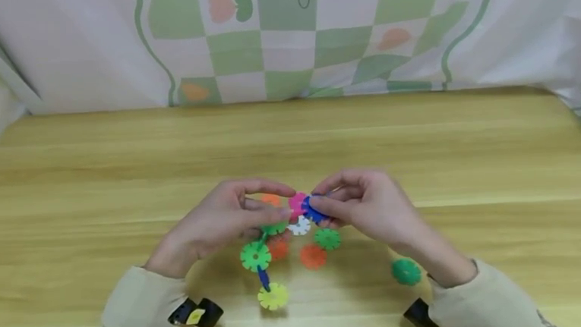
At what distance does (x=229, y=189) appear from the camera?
38.8cm

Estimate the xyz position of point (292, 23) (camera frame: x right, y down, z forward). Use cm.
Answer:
(0.3, -22.8, 51.2)

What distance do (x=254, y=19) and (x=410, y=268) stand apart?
422 millimetres

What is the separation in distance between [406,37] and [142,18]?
40.7cm

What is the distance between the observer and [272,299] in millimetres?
398

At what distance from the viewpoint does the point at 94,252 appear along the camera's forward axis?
0.468 m

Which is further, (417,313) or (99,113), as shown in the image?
(99,113)

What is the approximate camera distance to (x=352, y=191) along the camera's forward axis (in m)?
0.406

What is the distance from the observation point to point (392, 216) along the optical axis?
0.345 meters

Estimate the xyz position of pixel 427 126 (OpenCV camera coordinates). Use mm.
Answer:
(228, -70, 623)

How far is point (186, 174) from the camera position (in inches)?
21.94

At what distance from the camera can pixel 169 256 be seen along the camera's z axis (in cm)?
33.6

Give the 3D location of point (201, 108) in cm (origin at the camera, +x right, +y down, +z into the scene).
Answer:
(-17.2, -11.7, 67.7)

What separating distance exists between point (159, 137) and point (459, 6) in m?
0.533

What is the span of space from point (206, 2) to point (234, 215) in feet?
1.110

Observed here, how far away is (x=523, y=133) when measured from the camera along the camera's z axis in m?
0.612

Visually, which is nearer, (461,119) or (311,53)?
(311,53)

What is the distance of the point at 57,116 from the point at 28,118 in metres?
0.054

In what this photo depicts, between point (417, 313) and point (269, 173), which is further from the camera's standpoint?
point (269, 173)

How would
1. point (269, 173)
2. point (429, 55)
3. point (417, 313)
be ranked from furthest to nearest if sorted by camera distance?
point (429, 55) > point (269, 173) > point (417, 313)

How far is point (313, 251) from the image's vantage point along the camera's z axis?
0.474 m

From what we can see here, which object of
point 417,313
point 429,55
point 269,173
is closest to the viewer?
point 417,313

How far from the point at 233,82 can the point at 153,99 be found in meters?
0.164
